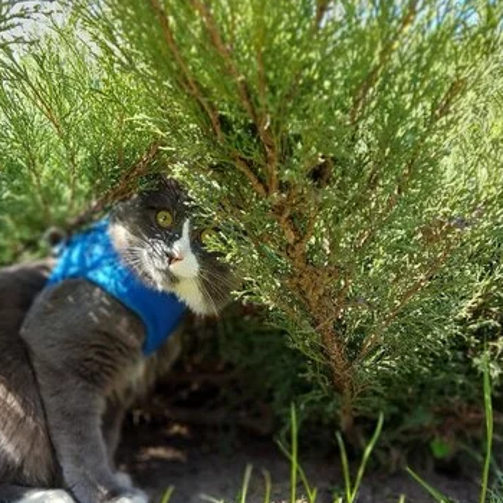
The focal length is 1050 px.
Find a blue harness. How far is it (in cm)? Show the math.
Pixel: (118, 282)
Opposite edges: (66, 240), (173, 329)
Size in pixels = sqrt((173 - 66)^2 + (329 - 240)^2) = 139 px
Actual size: about 14.5 cm
Depth = focal length * actual size / size in pixels = 1050 * 14.5 / 139 = 109.5 cm
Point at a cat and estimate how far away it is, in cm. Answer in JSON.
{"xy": [58, 368], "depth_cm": 110.1}
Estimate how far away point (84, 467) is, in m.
1.088
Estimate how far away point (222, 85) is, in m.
0.757
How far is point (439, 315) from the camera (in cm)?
87.8
